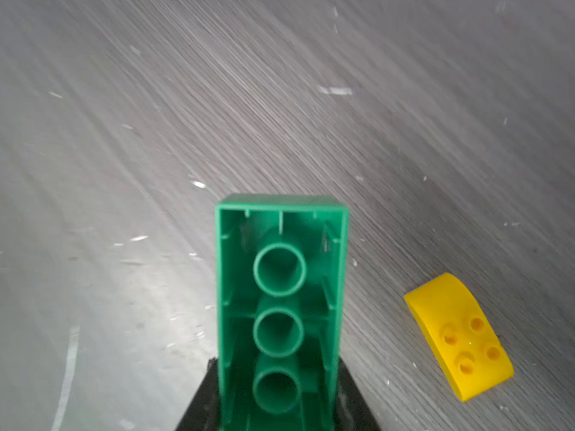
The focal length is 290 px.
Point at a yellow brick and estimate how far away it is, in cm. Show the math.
Location: (460, 336)
Edges: (432, 349), (487, 320)
Size in the image = sqrt((487 - 432)**2 + (349 - 320)**2) = 62 px
Physical size ~ 3.3 cm
Distance = focal length * physical size / size in the image = 290 * 3.3 / 62 = 15.4 cm
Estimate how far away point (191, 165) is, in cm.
20.7
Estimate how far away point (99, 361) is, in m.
0.200
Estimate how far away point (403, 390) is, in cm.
17.7
